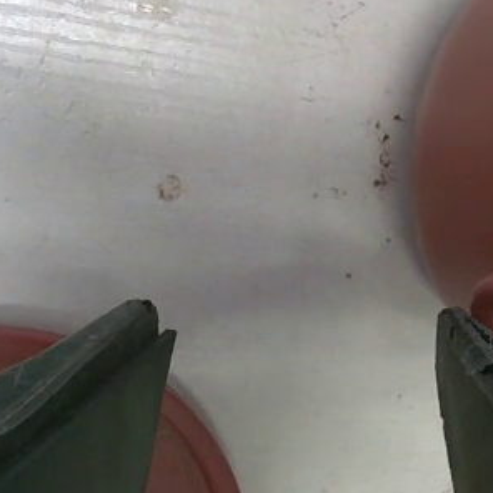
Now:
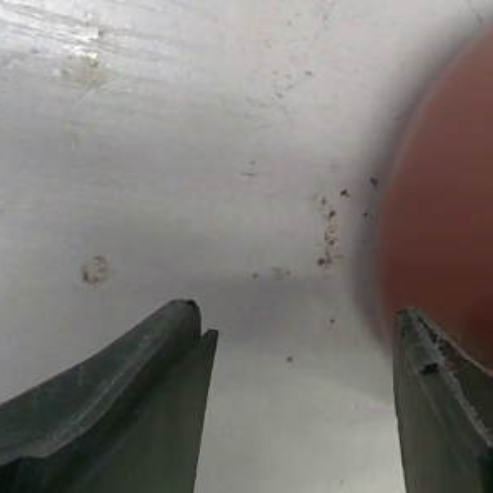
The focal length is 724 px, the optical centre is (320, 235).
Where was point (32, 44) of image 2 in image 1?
out of view
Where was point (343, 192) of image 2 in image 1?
[396, 116]
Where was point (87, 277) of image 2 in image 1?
[162, 194]
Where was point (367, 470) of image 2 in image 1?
[424, 385]
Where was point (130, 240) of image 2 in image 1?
[201, 160]
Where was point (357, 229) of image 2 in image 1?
[410, 152]
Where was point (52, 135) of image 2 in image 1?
[129, 63]
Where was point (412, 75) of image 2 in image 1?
[459, 4]
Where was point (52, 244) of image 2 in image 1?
[131, 163]
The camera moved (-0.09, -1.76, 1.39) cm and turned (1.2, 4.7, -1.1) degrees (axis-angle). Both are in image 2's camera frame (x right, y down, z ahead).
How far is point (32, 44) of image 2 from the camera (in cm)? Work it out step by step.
In image 1: out of view, so can't triangulate
Depth ~ 15.6 cm
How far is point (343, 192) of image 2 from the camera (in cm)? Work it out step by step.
In image 1: (396, 116)
Lens distortion: small
With the camera's turn undone = (396, 116) rotated by (-1.2, -4.7, 1.1) degrees = (338, 133)
Parallax in y = 133 - 192 = -59 px
Pixels from centre = 133 - 235 = -102 px
Depth = (focal length * move down - pixels from centre * move ahead) / parallax = (724 * (-1.76) - (-102) * 1.39) / (-59) = (-1274.24 - (-141.78)) / (-59) = -1132.46 / (-59) = 19.2 cm
